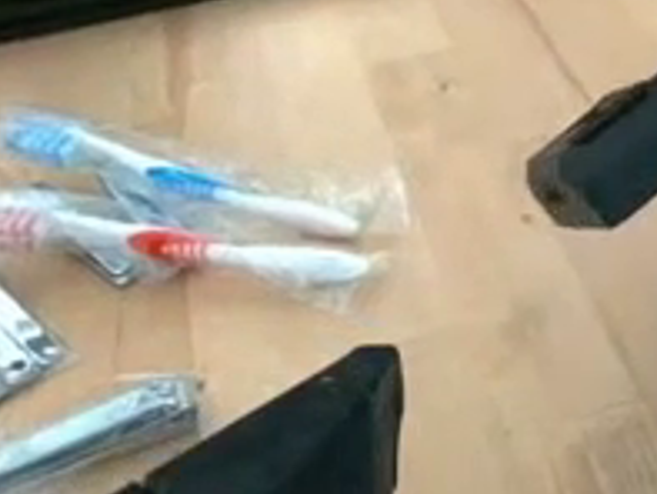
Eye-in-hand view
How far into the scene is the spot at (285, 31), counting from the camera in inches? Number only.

23.0

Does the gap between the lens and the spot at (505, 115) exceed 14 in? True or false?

True

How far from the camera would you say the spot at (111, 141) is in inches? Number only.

20.6

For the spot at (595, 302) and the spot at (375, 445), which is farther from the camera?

spot at (595, 302)

